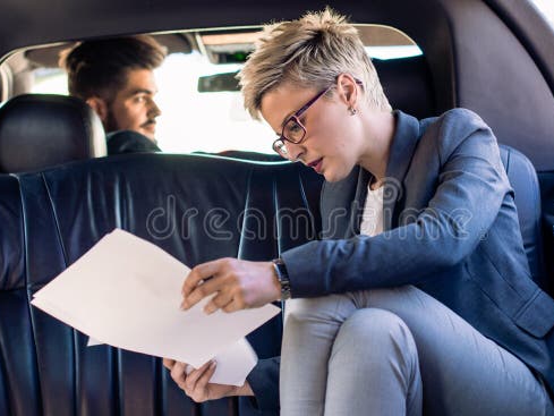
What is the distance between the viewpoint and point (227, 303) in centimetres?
119

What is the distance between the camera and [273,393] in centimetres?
152

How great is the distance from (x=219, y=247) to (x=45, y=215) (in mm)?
400

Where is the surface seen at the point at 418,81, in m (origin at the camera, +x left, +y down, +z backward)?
(-0.36, -0.32, -1.98)

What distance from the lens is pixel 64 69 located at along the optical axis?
268 centimetres

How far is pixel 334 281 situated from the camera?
3.95 feet

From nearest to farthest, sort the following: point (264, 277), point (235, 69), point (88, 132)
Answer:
1. point (264, 277)
2. point (88, 132)
3. point (235, 69)

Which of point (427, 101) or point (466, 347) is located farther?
point (427, 101)

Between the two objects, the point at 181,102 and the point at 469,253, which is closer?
the point at 469,253

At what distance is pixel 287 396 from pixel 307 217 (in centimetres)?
69

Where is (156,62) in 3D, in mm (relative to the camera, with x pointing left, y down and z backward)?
(386, -467, -2543)

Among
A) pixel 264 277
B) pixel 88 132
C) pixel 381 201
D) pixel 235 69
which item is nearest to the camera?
pixel 264 277

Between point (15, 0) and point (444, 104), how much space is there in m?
1.18

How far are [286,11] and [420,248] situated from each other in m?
1.07

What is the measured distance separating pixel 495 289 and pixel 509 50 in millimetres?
798

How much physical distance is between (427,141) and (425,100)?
0.53 metres

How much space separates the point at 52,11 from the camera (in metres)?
2.17

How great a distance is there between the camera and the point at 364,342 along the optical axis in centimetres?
113

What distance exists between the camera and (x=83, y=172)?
1.89 metres

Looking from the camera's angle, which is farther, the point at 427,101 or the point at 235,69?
the point at 235,69

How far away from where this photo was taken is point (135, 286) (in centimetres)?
128

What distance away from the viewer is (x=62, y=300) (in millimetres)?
1305

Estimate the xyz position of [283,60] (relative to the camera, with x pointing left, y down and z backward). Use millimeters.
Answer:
(-13, -279, -1486)
